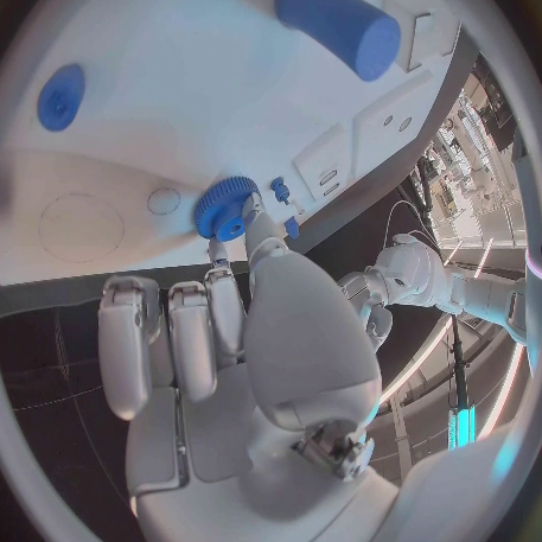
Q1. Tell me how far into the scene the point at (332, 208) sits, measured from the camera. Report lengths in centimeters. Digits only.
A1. 31.7

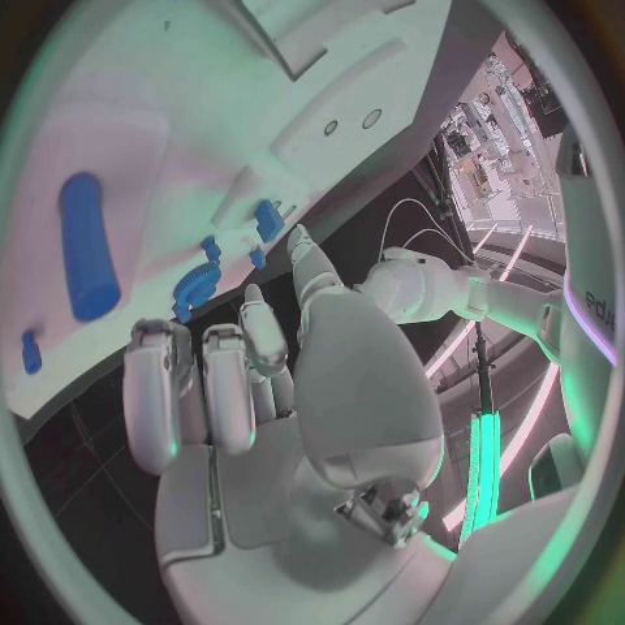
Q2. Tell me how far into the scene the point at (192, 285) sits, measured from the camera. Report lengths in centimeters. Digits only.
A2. 16.4

